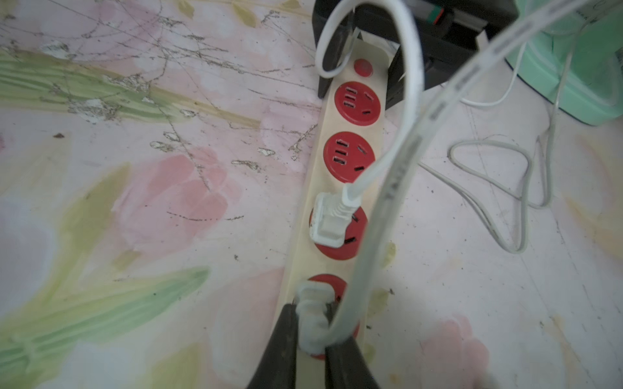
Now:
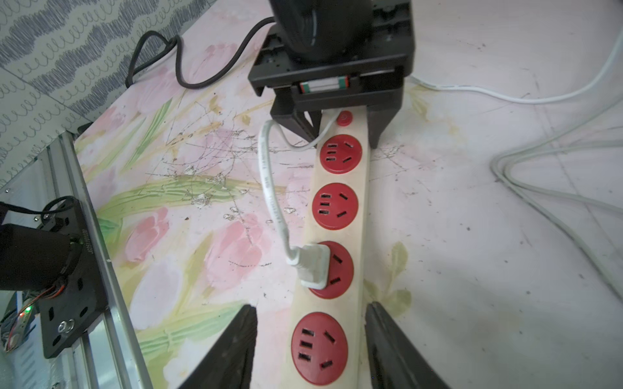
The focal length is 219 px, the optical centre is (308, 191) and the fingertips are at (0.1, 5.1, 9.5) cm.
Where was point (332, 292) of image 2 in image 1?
[345, 253]
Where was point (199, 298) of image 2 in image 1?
[105, 271]
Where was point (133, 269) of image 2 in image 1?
out of view
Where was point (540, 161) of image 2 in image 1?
[468, 148]
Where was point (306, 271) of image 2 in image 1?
[343, 220]
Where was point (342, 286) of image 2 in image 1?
[356, 247]
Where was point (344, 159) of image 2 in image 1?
[363, 111]
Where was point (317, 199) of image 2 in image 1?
[331, 144]
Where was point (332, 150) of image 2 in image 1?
[351, 96]
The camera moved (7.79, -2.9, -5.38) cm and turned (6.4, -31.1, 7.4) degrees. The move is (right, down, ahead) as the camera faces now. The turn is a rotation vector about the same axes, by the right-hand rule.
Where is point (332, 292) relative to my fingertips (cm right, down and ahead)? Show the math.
Match in image 1: (345, 253)
Lens distortion: small
With the camera's turn undone = (345, 253) rotated by (-6.4, 31.1, -7.4) degrees = (517, 289)
Disparity in x = 517 - 332 = 185 px
Pixels from centre = 517 - 308 = 209 px
Depth = (focal length × move right - pixels from centre × move ahead) / disparity = (219 × 7.79 - 209 × (-5.38)) / 185 = (1706.01 - (-1124.42)) / 185 = 2830.43 / 185 = 15.3 cm
Right of the camera ≈ 1.7 cm
Down from the camera ≈ 6.6 cm
From the fingertips = (right, down, depth) - fingertips = (1.7, 6.6, 15.3) - (0.1, 5.1, 9.5) = (1.6, 1.5, 5.8) cm
Between the fingers? no
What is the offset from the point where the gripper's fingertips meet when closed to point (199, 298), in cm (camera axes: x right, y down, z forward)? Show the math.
Match in image 1: (105, 271)
Lens distortion: small
With the camera's turn undone = (105, 271) rotated by (-6.4, 31.1, -7.4) degrees = (268, 290)
Disparity in x = 268 - 199 = 69 px
Pixels from centre = 268 - 308 = -40 px
Depth = (focal length × move right - pixels from centre × move ahead) / disparity = (219 × 7.79 - (-40) × (-5.38)) / 69 = (1706.01 - 215.2) / 69 = 1490.81 / 69 = 21.6 cm
Right of the camera ≈ -10.8 cm
Down from the camera ≈ 9.9 cm
From the fingertips = (right, down, depth) - fingertips = (-10.8, 9.9, 21.6) - (0.1, 5.1, 9.5) = (-10.9, 4.8, 12.1) cm
Between the fingers? no
